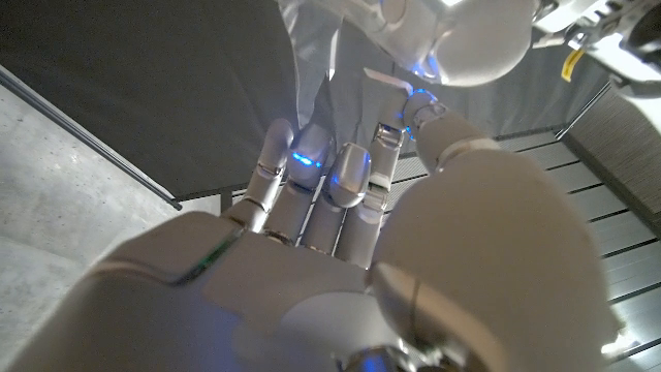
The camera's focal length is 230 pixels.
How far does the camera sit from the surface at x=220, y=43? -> 45.1 cm
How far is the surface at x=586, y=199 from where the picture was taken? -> 152.7 cm
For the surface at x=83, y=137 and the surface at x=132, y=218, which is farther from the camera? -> the surface at x=132, y=218
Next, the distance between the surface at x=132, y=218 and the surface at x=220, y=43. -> 66.2 cm
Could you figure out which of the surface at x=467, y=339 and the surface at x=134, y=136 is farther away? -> the surface at x=134, y=136
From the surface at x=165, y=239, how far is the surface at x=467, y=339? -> 7.4 cm
